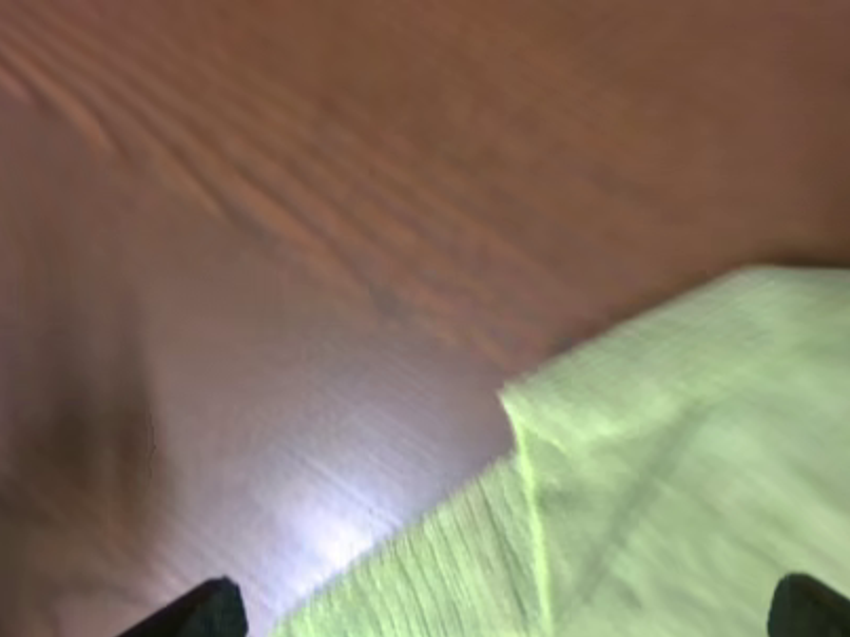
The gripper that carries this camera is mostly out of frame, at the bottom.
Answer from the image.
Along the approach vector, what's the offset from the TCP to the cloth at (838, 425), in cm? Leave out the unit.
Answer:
15.5
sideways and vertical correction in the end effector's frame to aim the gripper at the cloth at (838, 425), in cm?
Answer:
12.7 to the right; 5.2 down
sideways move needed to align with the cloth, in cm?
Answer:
12.7 to the right
